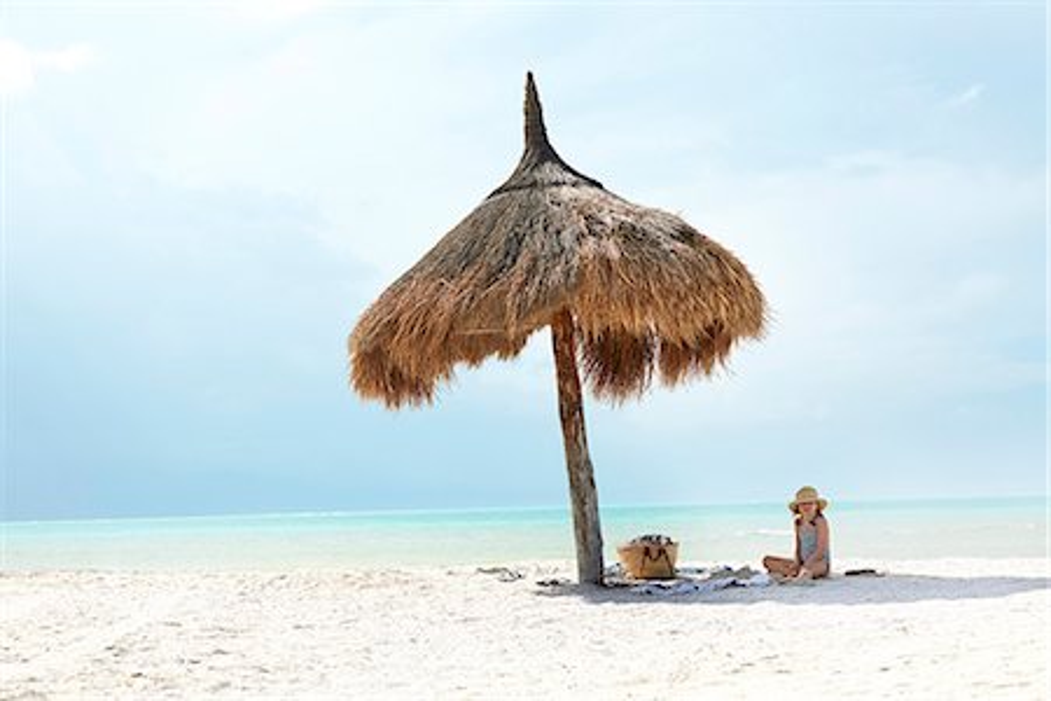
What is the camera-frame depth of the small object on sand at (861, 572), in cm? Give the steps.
Edges: (843, 573), (885, 573)
Physical size across the line of sight ≈ 28.0 cm
Apparent size = 885 − 843 = 42 px
Focal length ≈ 1250 px
Depth = focal length × physical size / apparent size = 1250 × 28.0 / 42 = 833.3 cm
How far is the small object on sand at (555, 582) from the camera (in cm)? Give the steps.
Edges: (536, 582), (571, 582)
Physical size across the line of sight ≈ 23.5 cm
Apparent size = 571 − 536 = 35 px
Depth = focal length × physical size / apparent size = 1250 × 23.5 / 35 = 839.3 cm
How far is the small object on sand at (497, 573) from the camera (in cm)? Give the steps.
Edges: (477, 572), (525, 575)
Physical size across the line of sight ≈ 35.1 cm
Apparent size = √((525 − 477)² + (575 − 572)²) = 48 px
Depth = focal length × physical size / apparent size = 1250 × 35.1 / 48 = 914.1 cm
